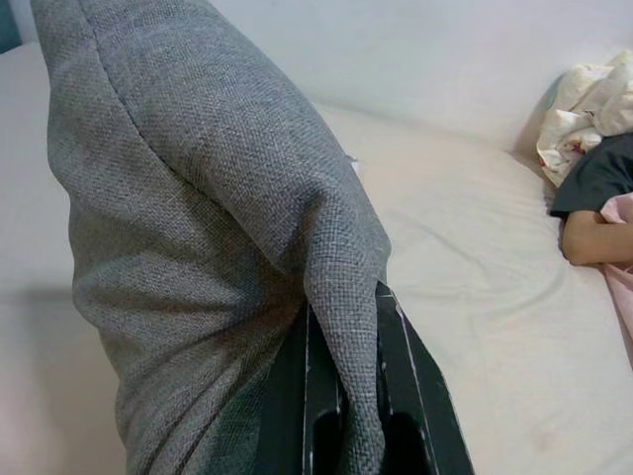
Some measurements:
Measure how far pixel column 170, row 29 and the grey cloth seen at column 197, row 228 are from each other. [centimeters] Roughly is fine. Approximately 6 centimeters.
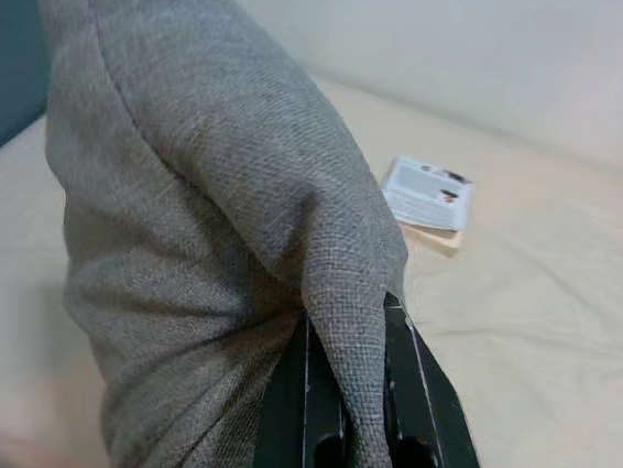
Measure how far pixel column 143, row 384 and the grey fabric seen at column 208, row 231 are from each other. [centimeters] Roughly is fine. Approximately 5 centimeters.
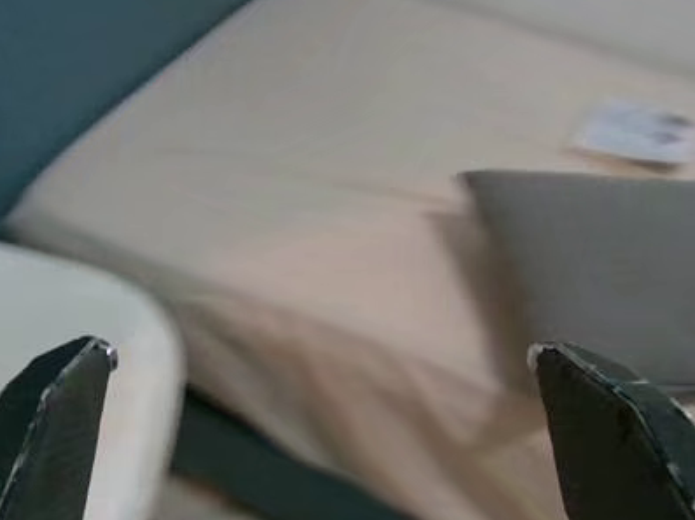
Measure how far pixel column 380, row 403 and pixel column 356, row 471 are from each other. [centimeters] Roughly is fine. Approximately 10 centimeters.
